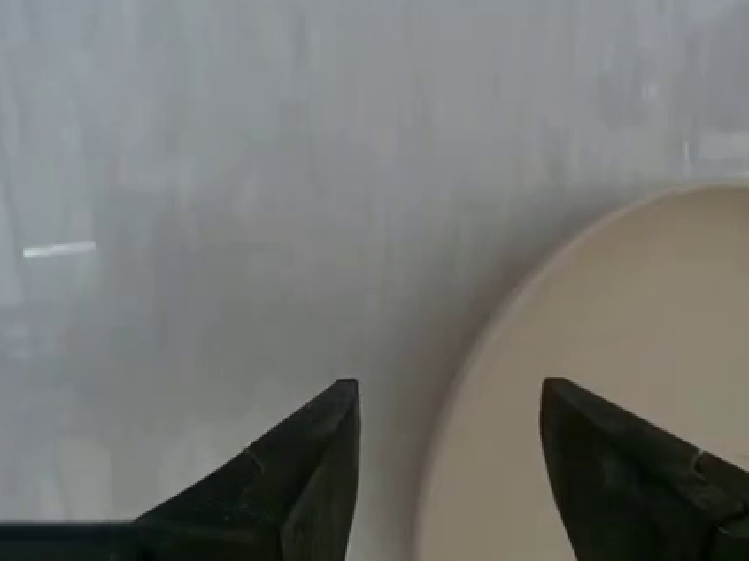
**How far sideways must you move the gripper to be aligned with the beige plate seen at (709, 310)? Reply in plain English.**
The left-right offset of the beige plate seen at (709, 310) with respect to the end effector is 0.111 metres to the right.

**What's the remaining forward stroke to the beige plate seen at (709, 310)? Reply in plain English.**
Looking down the gripper's axis, the fingertips are behind the beige plate seen at (709, 310) by 0.113 metres.

